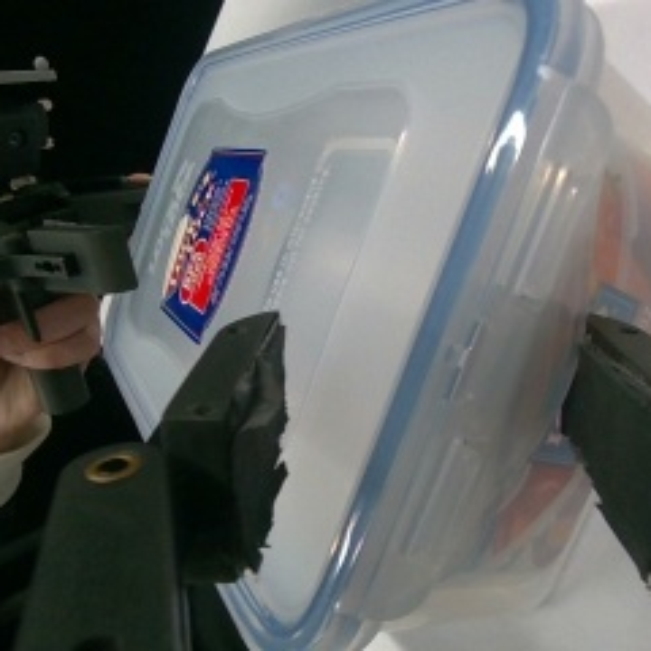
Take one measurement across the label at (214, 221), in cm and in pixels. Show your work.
True size: about 5.2 cm
Edges: (180, 327), (239, 149)
Size in pixels = sqrt((239 - 180)^2 + (327 - 149)^2) = 188 px
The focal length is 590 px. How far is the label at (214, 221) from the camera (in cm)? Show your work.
Depth = focal length * true size / size in pixels = 590 * 5.2 / 188 = 16.3 cm
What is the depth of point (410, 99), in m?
0.107
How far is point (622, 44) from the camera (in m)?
0.167
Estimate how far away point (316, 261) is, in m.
0.116
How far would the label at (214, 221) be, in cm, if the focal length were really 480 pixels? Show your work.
Depth = focal length * true size / size in pixels = 480 * 5.2 / 188 = 13.3 cm
